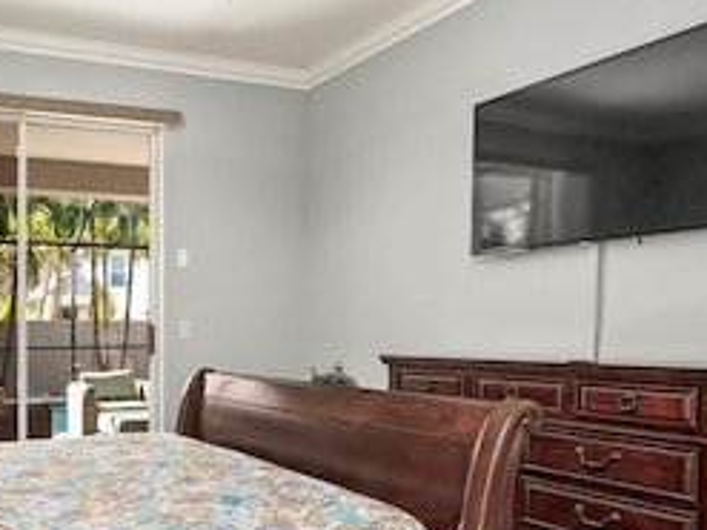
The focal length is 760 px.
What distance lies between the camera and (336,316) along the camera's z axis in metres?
5.04

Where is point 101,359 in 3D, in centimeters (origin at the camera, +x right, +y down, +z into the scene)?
(-162, 61, 463)

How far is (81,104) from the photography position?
4.38 metres

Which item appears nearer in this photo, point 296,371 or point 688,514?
point 688,514

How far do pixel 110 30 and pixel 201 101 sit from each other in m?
0.84

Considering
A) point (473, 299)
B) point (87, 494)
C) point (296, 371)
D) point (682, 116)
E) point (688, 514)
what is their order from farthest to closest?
point (296, 371) > point (473, 299) > point (682, 116) > point (688, 514) > point (87, 494)

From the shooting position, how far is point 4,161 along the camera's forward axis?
13.9 ft

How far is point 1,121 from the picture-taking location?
421 cm

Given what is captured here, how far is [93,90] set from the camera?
14.7 ft

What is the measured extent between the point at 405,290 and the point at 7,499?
307cm

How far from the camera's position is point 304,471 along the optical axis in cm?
238

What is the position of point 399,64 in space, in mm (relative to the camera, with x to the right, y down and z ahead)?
(198, -1154, 4731)

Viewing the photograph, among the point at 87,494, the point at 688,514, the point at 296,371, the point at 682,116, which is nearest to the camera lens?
the point at 87,494

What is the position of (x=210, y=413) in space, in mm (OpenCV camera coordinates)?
(-569, 585, 2911)

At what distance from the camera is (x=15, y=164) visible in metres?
4.25

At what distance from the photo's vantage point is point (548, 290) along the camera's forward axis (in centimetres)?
378

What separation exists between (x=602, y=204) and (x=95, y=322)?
9.47 feet

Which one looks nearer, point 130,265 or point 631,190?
point 631,190

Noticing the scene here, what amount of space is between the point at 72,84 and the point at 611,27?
9.20 ft

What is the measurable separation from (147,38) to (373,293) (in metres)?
2.06

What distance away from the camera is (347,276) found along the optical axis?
4.98m

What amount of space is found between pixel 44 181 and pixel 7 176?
26 cm

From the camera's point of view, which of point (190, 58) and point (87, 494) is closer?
point (87, 494)
